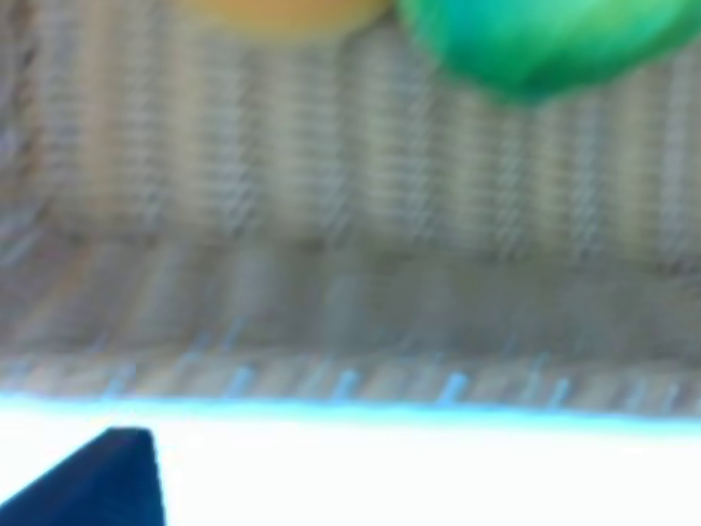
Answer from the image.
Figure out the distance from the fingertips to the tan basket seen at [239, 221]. It's 5.9 in.
